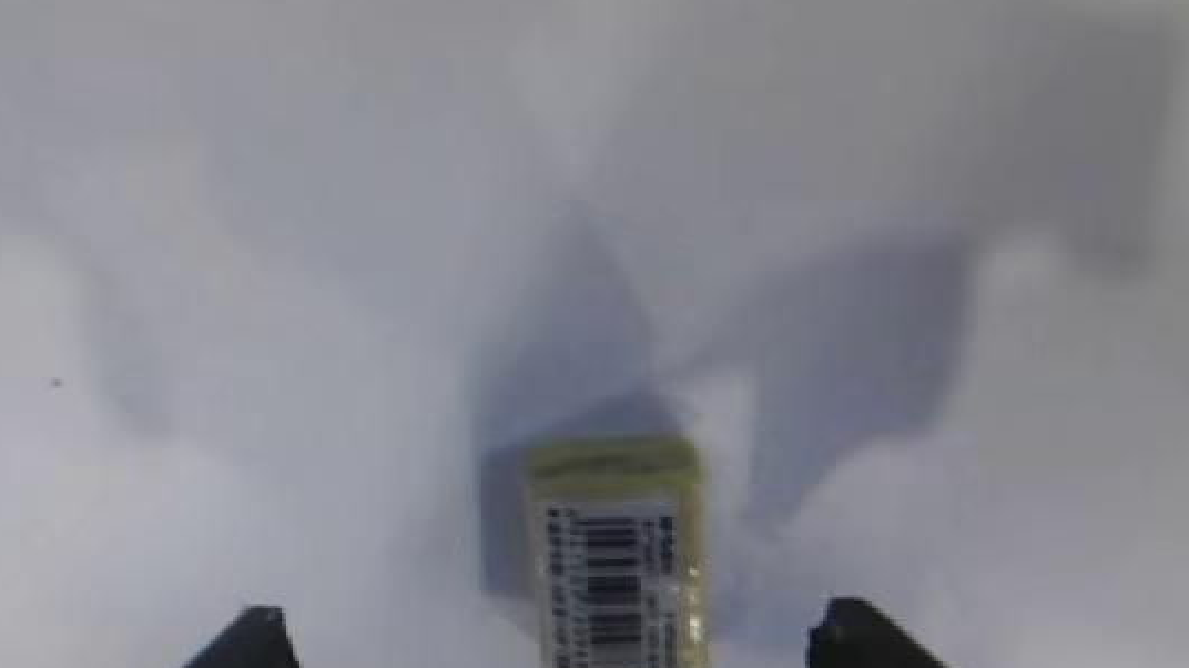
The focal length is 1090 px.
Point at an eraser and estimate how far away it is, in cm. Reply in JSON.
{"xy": [615, 564], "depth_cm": 13.6}
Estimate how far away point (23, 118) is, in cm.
13.1
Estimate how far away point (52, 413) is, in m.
0.144
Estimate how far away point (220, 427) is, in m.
0.144
